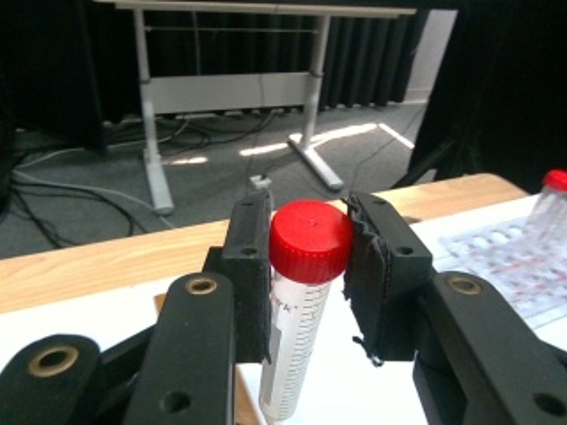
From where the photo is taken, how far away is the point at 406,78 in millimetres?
2570

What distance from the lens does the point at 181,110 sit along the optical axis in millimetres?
1646

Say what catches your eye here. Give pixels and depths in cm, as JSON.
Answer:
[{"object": "red-capped tube", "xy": [300, 300], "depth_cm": 9.4}]

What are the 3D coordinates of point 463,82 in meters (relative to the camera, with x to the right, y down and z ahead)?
(0.648, -0.470, 1.401)

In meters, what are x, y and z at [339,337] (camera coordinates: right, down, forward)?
(0.048, 0.109, 0.335)

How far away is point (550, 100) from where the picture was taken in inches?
46.62

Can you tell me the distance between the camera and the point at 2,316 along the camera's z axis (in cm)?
31.6

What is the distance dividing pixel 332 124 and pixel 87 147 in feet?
4.378

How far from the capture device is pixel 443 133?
60.23 inches

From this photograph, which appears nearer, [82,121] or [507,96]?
[507,96]

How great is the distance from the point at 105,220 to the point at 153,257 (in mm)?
1102

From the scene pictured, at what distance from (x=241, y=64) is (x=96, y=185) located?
38.87 inches

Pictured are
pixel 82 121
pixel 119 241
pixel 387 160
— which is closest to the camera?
pixel 119 241

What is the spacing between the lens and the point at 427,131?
5.135ft

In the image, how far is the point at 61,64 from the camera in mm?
1374

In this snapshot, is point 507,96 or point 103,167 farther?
point 103,167

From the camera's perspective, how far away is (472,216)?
514 millimetres
